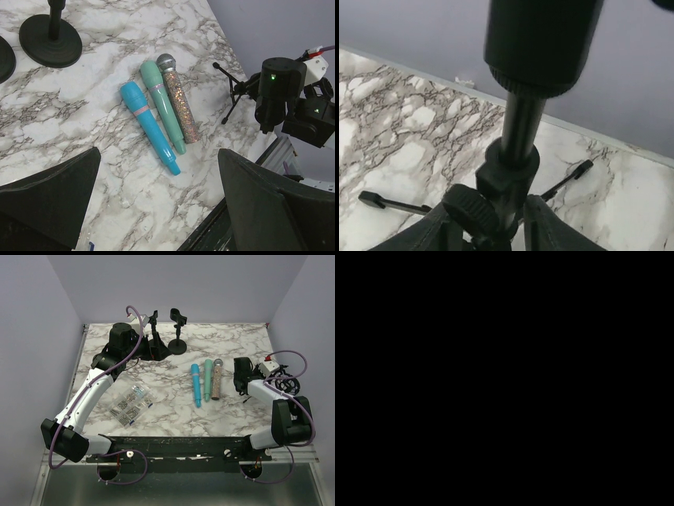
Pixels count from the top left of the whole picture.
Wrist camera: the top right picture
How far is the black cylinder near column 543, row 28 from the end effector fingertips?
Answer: 9.1 cm
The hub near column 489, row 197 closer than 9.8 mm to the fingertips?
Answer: No
